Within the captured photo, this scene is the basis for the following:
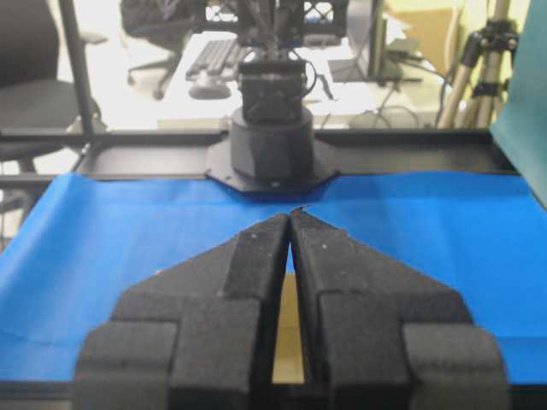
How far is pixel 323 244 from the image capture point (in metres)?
0.12

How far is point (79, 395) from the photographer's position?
0.263ft

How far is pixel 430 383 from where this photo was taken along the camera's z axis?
0.08 meters

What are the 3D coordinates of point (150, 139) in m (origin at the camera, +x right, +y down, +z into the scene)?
(-0.178, -0.109, 0.828)

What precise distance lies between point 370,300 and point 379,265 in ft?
0.05

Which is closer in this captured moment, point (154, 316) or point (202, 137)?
point (154, 316)

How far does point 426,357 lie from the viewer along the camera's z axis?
0.08 m

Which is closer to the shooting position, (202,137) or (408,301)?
(408,301)

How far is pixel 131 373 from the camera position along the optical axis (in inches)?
3.13

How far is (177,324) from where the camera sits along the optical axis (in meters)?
0.08

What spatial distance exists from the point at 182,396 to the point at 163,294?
1.8cm

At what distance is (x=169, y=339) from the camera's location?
0.266 ft

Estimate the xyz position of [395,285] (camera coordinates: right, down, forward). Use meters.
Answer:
(0.021, 0.012, 0.094)

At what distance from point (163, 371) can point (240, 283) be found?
0.03 meters

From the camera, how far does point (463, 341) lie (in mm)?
79

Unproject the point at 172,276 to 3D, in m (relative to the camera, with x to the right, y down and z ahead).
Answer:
(-0.017, 0.011, 0.099)

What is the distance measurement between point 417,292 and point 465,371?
0.054 ft

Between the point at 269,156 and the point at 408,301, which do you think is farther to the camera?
the point at 269,156

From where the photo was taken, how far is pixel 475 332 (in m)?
0.08
